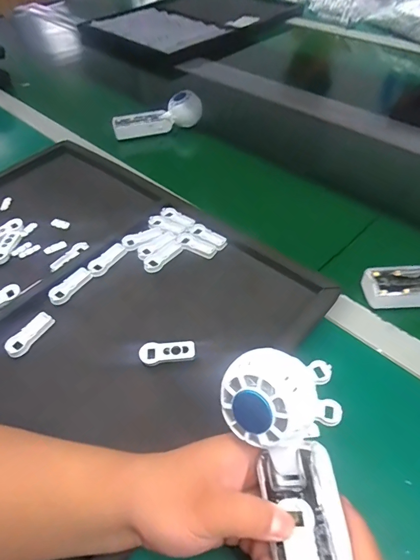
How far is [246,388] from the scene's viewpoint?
0.241 m

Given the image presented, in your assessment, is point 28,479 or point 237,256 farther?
point 237,256

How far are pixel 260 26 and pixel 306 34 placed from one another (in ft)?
1.908

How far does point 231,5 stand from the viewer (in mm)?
1193

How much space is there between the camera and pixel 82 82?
1243mm

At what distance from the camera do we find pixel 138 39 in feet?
3.370

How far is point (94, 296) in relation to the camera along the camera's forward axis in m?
0.452

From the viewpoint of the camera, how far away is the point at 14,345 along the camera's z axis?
407mm

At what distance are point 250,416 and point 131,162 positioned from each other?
625 mm

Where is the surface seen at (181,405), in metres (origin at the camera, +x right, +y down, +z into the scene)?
(-0.029, 0.127, 0.379)

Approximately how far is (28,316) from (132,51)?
1.248m

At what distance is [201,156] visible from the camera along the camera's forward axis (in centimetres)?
79.7

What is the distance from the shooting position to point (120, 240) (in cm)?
50.0

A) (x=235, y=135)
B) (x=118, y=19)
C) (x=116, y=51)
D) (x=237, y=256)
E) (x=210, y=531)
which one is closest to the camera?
(x=210, y=531)

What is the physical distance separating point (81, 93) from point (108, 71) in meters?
0.138

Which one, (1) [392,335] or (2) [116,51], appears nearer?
(1) [392,335]

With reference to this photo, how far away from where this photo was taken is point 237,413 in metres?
0.245

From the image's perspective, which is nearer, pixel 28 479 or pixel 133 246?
pixel 28 479

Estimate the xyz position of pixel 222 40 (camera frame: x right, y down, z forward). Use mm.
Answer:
(32, -647, 1010)

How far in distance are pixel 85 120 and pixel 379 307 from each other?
1.293 metres

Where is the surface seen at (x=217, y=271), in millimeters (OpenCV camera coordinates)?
(10, -11, 469)

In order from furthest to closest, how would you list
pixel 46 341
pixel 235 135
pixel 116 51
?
pixel 116 51
pixel 235 135
pixel 46 341

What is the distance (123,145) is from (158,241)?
1.007 feet
